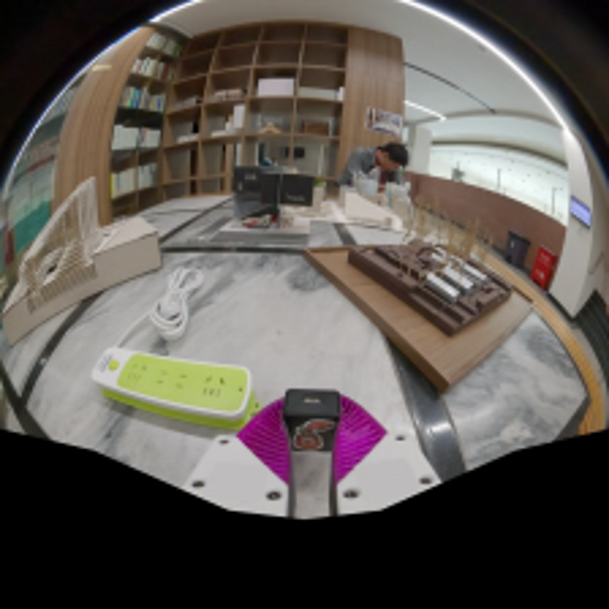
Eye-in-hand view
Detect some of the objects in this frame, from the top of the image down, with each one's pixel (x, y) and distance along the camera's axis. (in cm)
- black box: [248, 199]; 77.2 cm
- white architectural model: [357, 207]; 102.8 cm
- wooden board: [441, 360]; 28.1 cm
- green white power strip: [194, 392]; 19.2 cm

